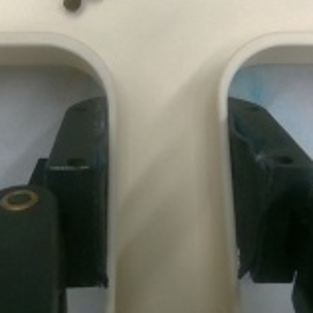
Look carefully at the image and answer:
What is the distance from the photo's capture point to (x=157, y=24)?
106mm

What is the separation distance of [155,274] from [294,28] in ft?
0.224

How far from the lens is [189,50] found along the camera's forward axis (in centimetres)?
10.5

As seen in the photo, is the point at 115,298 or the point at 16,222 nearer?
the point at 16,222

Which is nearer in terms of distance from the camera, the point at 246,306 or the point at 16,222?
the point at 16,222

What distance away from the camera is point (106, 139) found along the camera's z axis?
0.082 m

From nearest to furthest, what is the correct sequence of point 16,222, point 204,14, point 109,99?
point 16,222 → point 109,99 → point 204,14

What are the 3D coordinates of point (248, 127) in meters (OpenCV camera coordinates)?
(0.018, -0.005, 0.084)

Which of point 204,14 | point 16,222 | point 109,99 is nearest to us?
point 16,222

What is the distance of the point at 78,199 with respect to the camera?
0.069 meters

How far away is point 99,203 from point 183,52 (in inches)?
1.98

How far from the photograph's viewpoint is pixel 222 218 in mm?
94

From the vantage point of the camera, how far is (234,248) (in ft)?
0.289

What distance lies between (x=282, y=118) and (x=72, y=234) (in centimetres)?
6.5

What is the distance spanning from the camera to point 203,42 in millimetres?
106

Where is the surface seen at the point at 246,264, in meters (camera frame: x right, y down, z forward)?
(0.017, 0.020, 0.080)

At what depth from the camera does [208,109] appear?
0.103m

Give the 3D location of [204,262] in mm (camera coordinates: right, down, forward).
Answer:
(11, 24, 96)

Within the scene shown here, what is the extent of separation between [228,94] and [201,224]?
0.032m

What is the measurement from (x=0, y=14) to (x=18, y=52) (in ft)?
0.073

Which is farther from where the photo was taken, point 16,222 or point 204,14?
point 204,14

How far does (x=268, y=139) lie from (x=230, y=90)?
30 millimetres

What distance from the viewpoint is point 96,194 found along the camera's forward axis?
0.070 m
